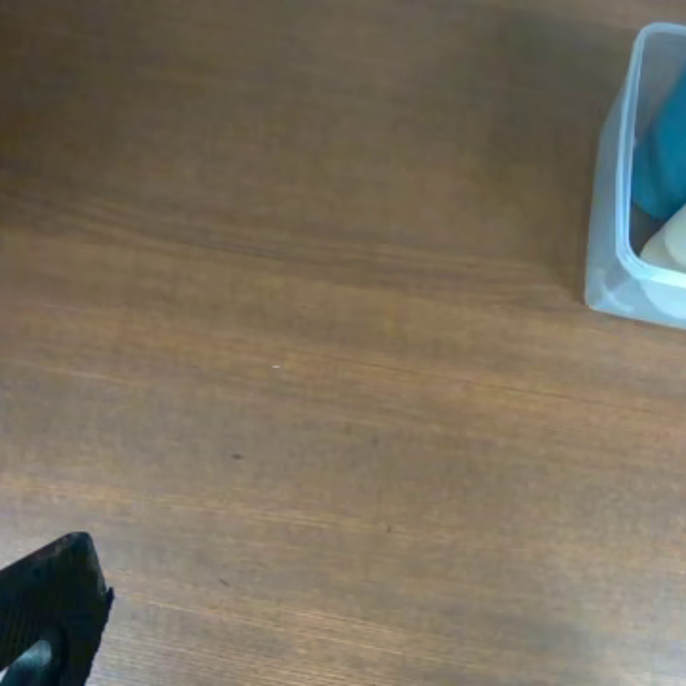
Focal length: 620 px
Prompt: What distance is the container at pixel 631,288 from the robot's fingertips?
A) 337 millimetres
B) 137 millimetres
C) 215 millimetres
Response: A

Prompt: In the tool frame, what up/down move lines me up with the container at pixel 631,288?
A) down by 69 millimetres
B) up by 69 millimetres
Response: A

